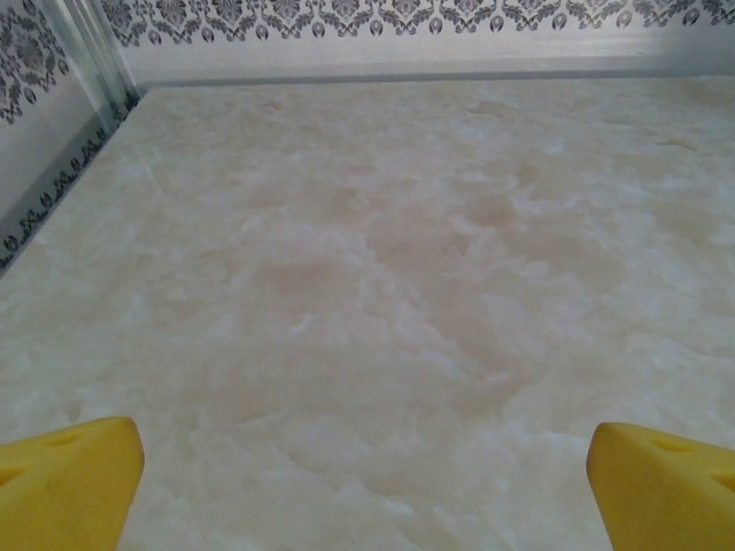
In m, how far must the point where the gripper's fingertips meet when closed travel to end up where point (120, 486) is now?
0.048

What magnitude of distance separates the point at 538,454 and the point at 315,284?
16.4 centimetres

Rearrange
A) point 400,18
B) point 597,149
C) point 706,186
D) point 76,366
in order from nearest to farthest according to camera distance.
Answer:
point 76,366 < point 706,186 < point 597,149 < point 400,18

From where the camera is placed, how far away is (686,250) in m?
0.294

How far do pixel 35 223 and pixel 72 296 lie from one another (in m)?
0.181

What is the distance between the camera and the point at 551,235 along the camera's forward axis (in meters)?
0.312

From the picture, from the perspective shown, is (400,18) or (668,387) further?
(400,18)

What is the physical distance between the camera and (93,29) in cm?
46.5

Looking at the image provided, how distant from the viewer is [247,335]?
0.277m

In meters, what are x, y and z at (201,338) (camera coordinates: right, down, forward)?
(-0.098, 0.036, 0.278)

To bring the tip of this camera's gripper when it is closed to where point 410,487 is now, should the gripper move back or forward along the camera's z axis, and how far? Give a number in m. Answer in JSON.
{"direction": "forward", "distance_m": 0.120}

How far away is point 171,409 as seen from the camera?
24.8 centimetres

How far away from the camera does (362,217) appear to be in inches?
13.29

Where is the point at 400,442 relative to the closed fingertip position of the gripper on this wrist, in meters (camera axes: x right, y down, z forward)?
(0.020, 0.048, 0.134)

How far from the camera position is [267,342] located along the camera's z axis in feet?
0.894

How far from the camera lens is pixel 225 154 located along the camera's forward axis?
40.5cm

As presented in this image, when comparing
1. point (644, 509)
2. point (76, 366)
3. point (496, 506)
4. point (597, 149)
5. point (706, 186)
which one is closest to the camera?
point (644, 509)

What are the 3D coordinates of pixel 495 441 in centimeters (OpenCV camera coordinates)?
(6.8, 8.1, 22.4)

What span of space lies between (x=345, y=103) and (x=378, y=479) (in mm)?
355

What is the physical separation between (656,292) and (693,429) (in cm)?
8.8

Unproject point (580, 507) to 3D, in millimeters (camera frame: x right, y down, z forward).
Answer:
(100, 103, 202)

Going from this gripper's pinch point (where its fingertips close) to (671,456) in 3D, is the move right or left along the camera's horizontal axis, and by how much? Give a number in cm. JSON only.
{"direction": "right", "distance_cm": 5.1}

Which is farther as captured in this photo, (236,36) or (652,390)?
(236,36)

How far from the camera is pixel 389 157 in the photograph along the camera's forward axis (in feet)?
1.257

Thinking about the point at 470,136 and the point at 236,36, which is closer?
the point at 470,136

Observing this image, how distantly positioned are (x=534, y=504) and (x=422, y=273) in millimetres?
147

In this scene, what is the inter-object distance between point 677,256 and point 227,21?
18.10 inches
